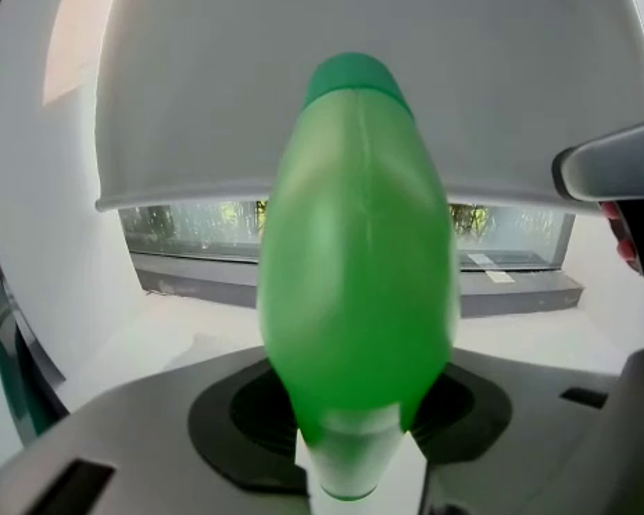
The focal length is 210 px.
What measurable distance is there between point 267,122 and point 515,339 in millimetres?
423

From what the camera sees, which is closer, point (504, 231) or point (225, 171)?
point (225, 171)

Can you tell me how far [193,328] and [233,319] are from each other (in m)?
0.067

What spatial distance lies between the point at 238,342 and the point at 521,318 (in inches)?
17.82

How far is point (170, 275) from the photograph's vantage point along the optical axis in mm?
369

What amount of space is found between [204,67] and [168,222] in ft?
1.470

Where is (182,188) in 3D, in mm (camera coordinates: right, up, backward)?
(-149, 70, -196)

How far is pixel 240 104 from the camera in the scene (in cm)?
15.0

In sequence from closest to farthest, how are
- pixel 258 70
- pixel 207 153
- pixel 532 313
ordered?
pixel 258 70, pixel 207 153, pixel 532 313

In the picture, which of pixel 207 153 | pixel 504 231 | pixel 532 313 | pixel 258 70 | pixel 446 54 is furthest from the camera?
pixel 504 231

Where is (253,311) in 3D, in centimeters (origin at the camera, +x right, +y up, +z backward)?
(-11.5, -9.1, -34.3)

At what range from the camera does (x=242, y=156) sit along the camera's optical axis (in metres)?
0.173

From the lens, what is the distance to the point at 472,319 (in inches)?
10.96

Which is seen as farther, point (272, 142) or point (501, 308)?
point (501, 308)

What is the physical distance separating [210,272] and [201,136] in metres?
0.271

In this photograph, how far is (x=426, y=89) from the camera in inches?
4.70

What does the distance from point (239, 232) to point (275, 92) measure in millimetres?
343

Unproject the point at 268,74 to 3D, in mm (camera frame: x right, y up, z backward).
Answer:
(-48, 149, -135)

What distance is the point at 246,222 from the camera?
0.434m

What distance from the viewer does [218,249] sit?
1.482 feet

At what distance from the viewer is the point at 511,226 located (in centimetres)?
33.6

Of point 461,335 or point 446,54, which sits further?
point 461,335

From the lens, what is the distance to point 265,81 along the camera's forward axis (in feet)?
0.453
